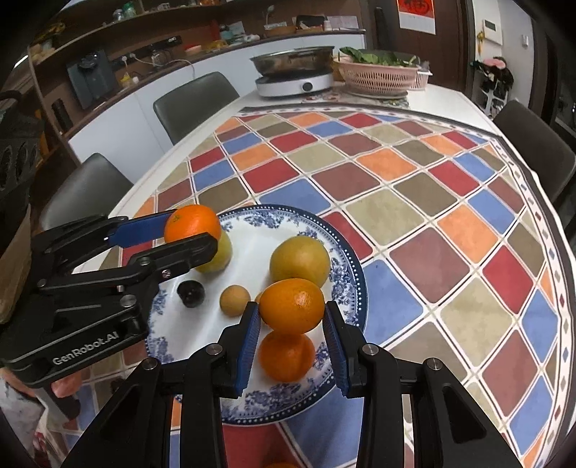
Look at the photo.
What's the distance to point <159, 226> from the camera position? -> 139 millimeters.
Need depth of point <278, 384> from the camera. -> 142 millimeters.
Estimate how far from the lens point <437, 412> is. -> 42 millimeters.
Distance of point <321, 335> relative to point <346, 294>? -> 38 millimeters.
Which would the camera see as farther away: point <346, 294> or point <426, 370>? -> Point <346, 294>.
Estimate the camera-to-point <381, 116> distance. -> 390 millimeters.
